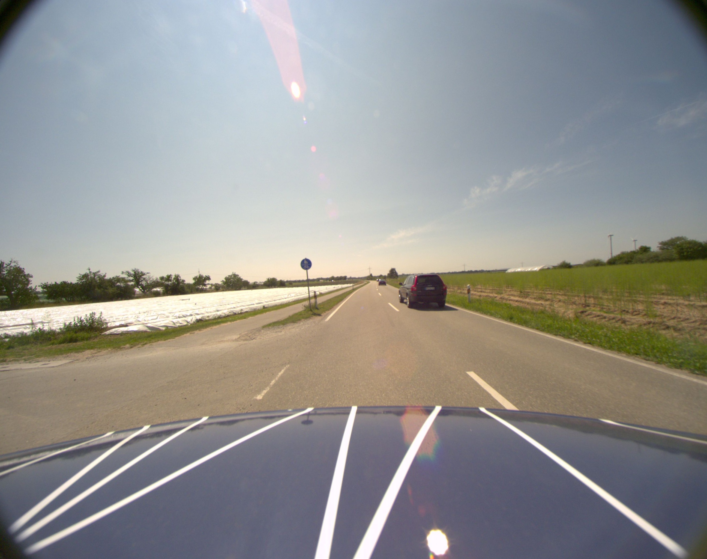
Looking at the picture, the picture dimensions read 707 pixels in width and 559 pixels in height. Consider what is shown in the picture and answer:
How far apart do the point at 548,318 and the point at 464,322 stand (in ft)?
10.2

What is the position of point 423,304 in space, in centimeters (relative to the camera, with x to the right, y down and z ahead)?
(273, 90, 993)

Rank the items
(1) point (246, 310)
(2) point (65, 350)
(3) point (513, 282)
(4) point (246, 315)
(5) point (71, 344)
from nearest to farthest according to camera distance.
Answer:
(2) point (65, 350)
(5) point (71, 344)
(4) point (246, 315)
(1) point (246, 310)
(3) point (513, 282)

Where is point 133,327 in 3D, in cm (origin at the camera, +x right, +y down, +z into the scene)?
(-1141, 233, 1278)

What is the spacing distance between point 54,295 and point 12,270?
30.6ft

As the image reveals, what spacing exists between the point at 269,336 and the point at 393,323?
4472mm

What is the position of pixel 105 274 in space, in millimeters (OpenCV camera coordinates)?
(-62419, -2040, 62030)

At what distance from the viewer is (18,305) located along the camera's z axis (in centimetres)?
4780

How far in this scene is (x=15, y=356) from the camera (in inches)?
298

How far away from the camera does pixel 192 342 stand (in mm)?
8290

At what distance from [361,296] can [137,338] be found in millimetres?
17236

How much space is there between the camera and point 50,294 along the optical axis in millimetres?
52468

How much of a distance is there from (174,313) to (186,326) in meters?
9.18

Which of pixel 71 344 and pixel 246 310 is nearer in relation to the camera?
pixel 71 344

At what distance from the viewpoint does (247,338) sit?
8.14 m

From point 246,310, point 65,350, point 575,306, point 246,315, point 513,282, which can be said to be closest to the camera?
point 65,350

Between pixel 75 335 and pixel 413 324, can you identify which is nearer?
pixel 413 324

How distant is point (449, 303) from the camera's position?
977cm

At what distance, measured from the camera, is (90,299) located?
62.2m

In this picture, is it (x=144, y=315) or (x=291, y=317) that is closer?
(x=291, y=317)

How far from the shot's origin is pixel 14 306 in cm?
4767

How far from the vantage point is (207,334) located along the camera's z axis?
31.3 ft

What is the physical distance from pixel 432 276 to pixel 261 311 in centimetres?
1291
